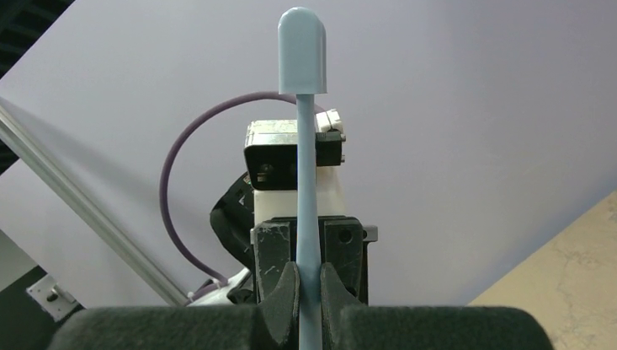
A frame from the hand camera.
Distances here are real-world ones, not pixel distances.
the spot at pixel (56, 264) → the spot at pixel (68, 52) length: 53.4 centimetres
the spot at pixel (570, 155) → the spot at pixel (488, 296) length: 30.9 centimetres
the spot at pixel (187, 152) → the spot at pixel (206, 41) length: 21.0 centimetres
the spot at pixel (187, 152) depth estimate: 71.5 centimetres
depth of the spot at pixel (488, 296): 68.3 centimetres
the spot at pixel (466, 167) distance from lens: 69.1 centimetres
